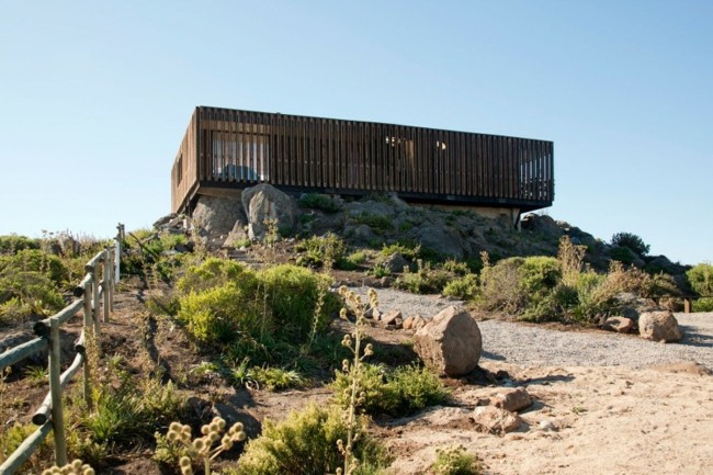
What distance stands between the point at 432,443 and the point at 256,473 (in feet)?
4.72

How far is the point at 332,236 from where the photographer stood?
55.1ft

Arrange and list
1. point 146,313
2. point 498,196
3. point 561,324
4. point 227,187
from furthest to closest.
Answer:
1. point 498,196
2. point 227,187
3. point 561,324
4. point 146,313

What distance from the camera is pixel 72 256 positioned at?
14727mm

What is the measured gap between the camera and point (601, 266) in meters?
19.9

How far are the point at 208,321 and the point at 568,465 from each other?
4147 millimetres

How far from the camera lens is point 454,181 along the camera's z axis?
936 inches

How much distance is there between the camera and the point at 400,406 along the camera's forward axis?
20.5 ft

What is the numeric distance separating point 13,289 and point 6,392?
10.4 ft

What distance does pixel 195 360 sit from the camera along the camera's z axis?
7109 mm

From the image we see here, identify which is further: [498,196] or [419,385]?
[498,196]

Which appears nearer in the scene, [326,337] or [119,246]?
[326,337]

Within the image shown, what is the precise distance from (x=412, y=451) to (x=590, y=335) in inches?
238

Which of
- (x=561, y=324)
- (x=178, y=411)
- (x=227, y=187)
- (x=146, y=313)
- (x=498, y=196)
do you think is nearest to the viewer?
(x=178, y=411)

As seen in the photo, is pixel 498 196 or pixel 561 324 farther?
pixel 498 196

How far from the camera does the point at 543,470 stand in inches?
178

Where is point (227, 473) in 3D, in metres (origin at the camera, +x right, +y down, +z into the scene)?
(-0.86, 1.58, 4.69)

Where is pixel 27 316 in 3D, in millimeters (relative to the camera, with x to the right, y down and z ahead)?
(-3840, 923, 8195)

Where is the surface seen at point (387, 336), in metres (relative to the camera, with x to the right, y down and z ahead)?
(0.39, 1.25, 8.84)

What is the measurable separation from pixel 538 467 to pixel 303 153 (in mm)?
18015

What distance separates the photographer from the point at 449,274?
14672mm

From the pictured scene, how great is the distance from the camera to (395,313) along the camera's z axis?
1012cm

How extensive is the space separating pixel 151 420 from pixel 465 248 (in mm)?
13450
